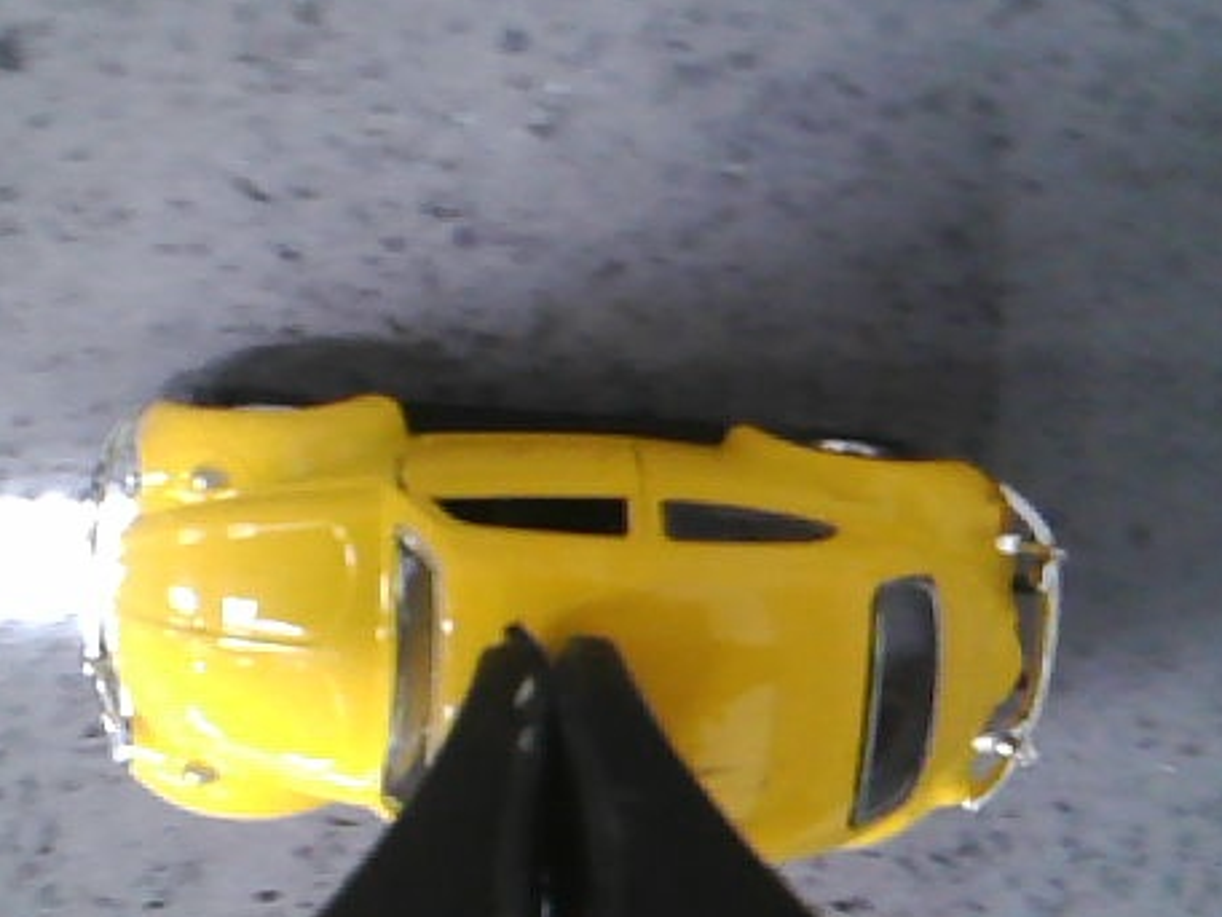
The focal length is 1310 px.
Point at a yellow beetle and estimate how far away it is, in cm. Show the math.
Pixel: (826, 609)
Edges: (95, 589), (1048, 664)
Span in the image = sqrt((1048 - 95)^2 + (664 - 589)^2) = 956 px
Actual span: about 10.2 cm
Distance from the camera = focal length * actual span / span in the image = 1310 * 10.2 / 956 = 14.0 cm
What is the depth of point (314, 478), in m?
0.136
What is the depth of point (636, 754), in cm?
9.3
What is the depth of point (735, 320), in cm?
16.4
